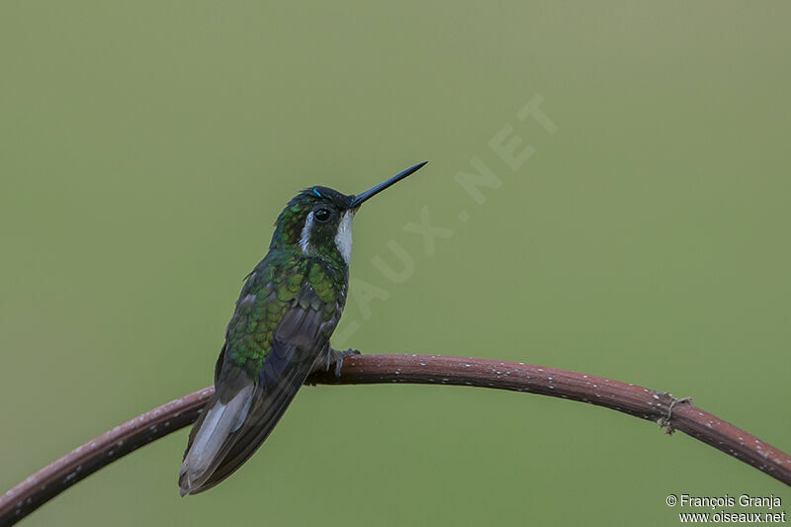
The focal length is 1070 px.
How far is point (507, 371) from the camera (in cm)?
22.3
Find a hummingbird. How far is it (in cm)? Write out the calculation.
Location: (277, 330)
Endpoints: (194, 493), (416, 164)
Span in the image = √((416 - 194)² + (493 - 164)²) = 397 px
True span ≈ 9.9 cm
Distance from the camera = focal length · true span / span in the image = 1070 · 9.9 / 397 = 26.7 cm
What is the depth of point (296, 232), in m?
0.298
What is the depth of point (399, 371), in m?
0.231
